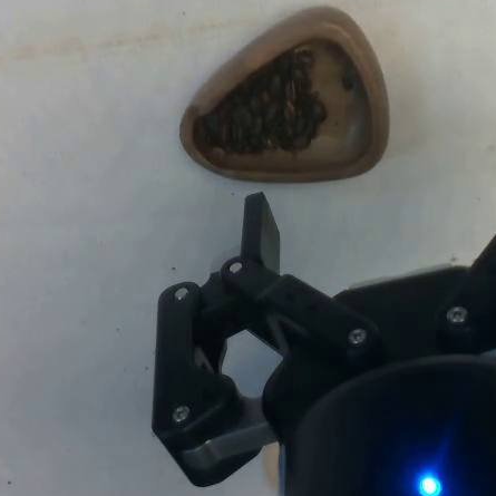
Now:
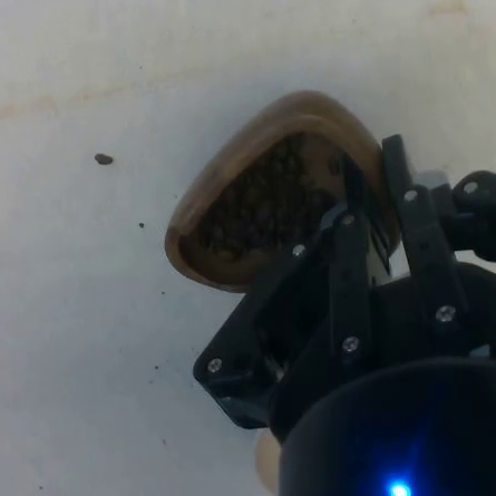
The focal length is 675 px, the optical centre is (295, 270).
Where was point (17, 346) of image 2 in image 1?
[2, 319]
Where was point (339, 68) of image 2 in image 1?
[395, 32]
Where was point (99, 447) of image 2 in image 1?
[79, 438]
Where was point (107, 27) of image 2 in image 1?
out of view
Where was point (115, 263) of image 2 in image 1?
[125, 231]
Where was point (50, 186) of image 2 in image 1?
[65, 140]
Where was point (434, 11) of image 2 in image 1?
out of view
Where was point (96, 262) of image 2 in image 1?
[104, 229]
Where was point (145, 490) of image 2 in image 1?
[123, 489]
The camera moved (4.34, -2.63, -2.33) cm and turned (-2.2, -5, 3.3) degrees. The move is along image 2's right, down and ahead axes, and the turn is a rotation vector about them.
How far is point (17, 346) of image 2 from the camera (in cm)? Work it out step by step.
In image 1: (2, 319)
Lens distortion: small
With the camera's turn undone = (2, 319) rotated by (2.2, 5, -3.3) degrees = (73, 306)
Shift in x = 73 - 17 = 56 px
Pixels from centre = 73 - 295 = -222 px
Depth = (focal length * move right - pixels from centre * move ahead) / shift = (675 * 4.34 - (-222) * (-2.33)) / 56 = (2929.5 - 517.26) / 56 = 2412.24 / 56 = 43.1 cm
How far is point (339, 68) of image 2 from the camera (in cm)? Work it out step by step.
In image 1: (395, 32)
Lens distortion: small
With the camera's turn undone = (395, 32) rotated by (2.2, 5, -3.3) degrees = (443, -9)
Shift in x = 443 - 339 = 104 px
Pixels from centre = 443 - 295 = 148 px
Depth = (focal length * move right - pixels from centre * move ahead) / shift = (675 * 4.34 - 148 * (-2.33)) / 104 = (2929.5 - (-344.84)) / 104 = 3274.34 / 104 = 31.5 cm
